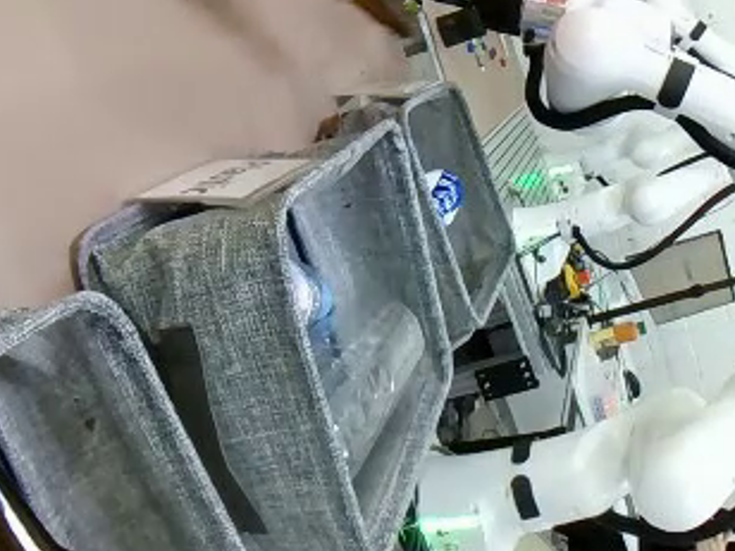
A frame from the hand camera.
Q1. For this image, determine the depth of pixel <153, 280>.
a: 0.14 meters
b: 0.08 meters
c: 0.44 meters
d: 0.24 meters
A1. c

Q2. Which has more distance from the camera: pixel <354, 206> or pixel <3, 46>?
a: pixel <3, 46>
b: pixel <354, 206>
A2. b

Q3. Based on this photo, what's the distance between pixel <218, 337> and pixel <354, 206>?
a: 0.49 meters
b: 0.29 meters
c: 0.85 meters
d: 1.45 meters
A3. b

Q4. What distance is pixel <688, 411> from the camera at?
a: 0.93 meters
b: 0.44 meters
A4. a

Q5. In this image, is pixel <39, 432> over 0.29 meters away from the camera?
a: No
b: Yes
A5. b

Q6. Roughly how far is pixel <688, 411> from pixel <39, 432> in the actual scene?
a: 0.76 meters
b: 0.16 meters
c: 0.08 meters
d: 0.35 meters
A6. a

Q7. what is distance of pixel <94, 227> to the camera
a: 0.46 meters
b: 0.25 meters
c: 0.13 meters
A7. a

Q8. How far is it from pixel <153, 280> over to pixel <3, 46>?
a: 0.11 meters
b: 0.16 meters
c: 0.33 meters
d: 0.23 meters
A8. b

